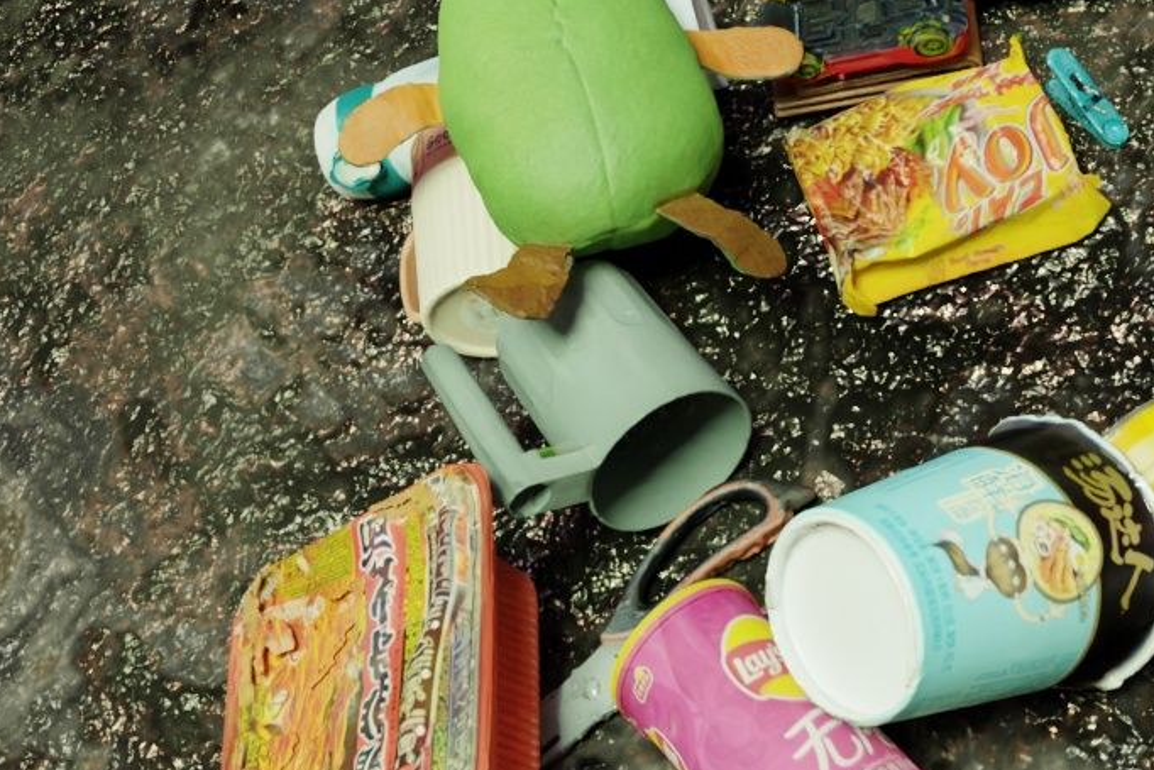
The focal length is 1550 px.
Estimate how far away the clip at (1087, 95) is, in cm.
73.2
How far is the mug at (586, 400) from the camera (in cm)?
70.9
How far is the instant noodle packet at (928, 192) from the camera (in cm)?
73.2
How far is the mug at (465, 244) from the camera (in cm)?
80.2
